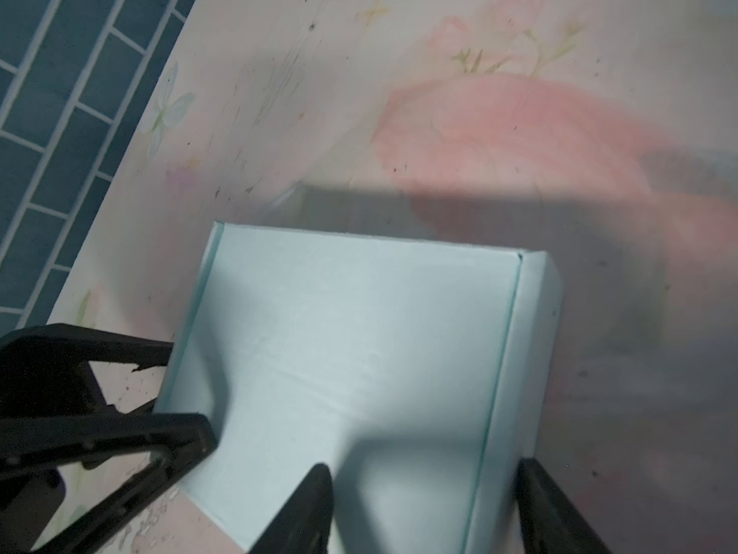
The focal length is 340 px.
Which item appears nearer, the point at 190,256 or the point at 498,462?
the point at 498,462

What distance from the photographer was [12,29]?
0.418 meters

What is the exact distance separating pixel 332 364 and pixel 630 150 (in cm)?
12.1

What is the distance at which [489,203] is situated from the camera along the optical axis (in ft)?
0.442

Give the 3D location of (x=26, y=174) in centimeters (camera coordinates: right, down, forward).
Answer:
(-38.9, -11.0, 46.1)

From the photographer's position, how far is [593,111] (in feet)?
0.386

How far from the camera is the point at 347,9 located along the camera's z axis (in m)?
0.241

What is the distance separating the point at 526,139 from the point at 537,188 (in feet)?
0.074

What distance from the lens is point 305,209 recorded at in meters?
0.211

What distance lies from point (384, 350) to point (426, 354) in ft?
0.046

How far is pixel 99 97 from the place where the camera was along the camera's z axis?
47.5 centimetres

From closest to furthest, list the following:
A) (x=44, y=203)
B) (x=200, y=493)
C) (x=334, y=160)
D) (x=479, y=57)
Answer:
(x=200, y=493) → (x=479, y=57) → (x=334, y=160) → (x=44, y=203)

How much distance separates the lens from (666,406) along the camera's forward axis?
87mm

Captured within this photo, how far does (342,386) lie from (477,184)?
93 mm

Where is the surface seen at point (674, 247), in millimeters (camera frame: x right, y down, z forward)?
(95, -9, 94)

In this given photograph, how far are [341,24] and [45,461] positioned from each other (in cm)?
25.7

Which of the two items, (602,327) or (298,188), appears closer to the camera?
(602,327)

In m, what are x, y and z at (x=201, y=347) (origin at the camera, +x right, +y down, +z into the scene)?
(-0.071, 0.029, 0.160)

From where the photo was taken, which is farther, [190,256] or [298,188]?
[190,256]

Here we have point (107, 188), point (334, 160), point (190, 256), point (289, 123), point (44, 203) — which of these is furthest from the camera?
point (107, 188)

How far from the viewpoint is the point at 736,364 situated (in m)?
0.079

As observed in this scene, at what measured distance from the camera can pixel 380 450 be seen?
0.308 feet

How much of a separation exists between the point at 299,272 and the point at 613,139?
0.122 meters
